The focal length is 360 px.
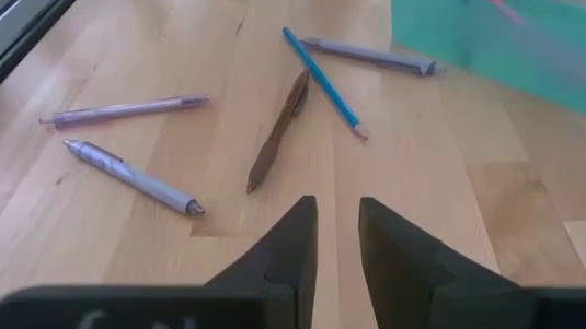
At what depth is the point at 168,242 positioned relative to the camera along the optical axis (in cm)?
23.2

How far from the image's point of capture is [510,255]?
0.205m

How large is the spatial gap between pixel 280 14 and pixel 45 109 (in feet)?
0.837

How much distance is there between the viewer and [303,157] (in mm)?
267

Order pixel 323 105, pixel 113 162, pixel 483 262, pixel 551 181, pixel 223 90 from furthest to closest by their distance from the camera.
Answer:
pixel 223 90
pixel 323 105
pixel 113 162
pixel 551 181
pixel 483 262

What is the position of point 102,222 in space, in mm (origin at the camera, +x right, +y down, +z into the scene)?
(-129, 39, 246)

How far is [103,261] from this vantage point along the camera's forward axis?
0.227m

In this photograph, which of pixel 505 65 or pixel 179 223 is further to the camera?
pixel 505 65

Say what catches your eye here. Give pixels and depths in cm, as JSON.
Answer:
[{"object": "brown stick", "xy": [278, 133], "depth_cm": 28.1}]

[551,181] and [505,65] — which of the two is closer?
[551,181]

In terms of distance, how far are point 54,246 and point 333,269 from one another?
0.182 metres

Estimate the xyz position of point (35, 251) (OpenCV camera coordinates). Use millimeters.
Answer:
(-166, 57, 236)

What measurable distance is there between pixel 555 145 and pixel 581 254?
88 mm

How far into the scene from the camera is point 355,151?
267 mm

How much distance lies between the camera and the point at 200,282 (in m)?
0.212

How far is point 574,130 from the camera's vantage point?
26.1 cm

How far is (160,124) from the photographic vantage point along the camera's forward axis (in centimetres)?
30.5

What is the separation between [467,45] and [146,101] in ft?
0.944
